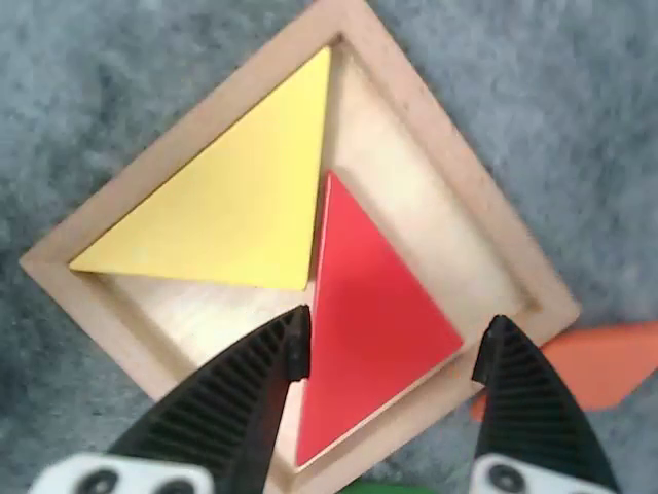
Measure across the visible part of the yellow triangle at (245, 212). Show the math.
True size ≈ 4.9 cm
Edge pixels: (197, 156), (306, 284)
Size in pixels = √((306 - 197)² + (284 - 156)²) = 168 px
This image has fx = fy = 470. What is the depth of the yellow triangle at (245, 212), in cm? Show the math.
Depth = focal length · true size / size in pixels = 470 · 4.9 / 168 = 13.7 cm
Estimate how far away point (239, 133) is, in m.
0.134
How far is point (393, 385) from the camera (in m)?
0.157
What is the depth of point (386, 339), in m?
0.154
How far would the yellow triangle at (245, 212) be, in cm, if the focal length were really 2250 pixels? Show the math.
Depth = focal length · true size / size in pixels = 2250 · 4.9 / 168 = 65.6 cm
